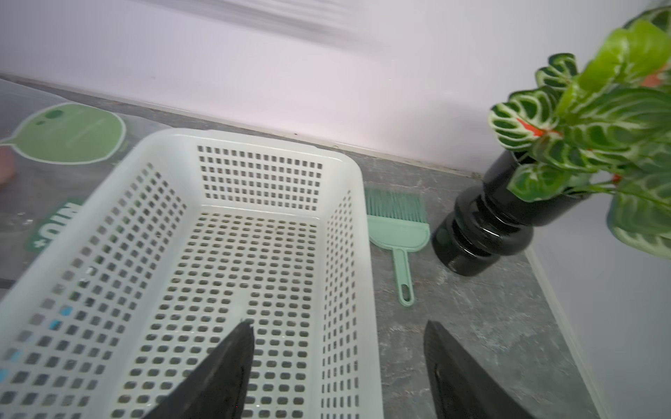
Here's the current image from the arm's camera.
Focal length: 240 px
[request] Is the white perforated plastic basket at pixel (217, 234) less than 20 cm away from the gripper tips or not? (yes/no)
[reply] no
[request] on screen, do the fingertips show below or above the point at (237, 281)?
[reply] below
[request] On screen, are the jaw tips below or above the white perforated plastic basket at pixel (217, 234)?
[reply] below
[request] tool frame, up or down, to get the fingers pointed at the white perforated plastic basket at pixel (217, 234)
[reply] down
